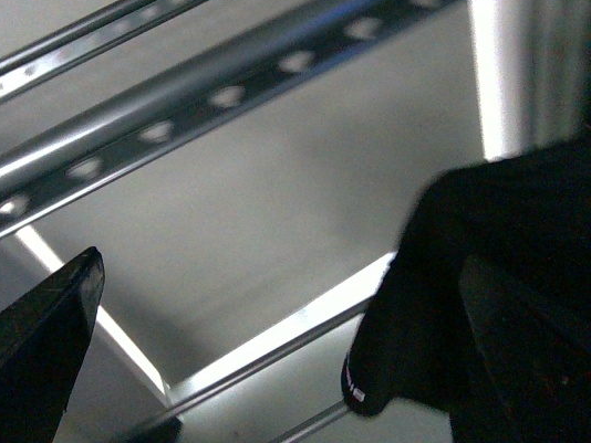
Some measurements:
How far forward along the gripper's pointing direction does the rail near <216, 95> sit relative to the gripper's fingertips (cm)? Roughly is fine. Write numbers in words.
twenty-two centimetres

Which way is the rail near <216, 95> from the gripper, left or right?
left

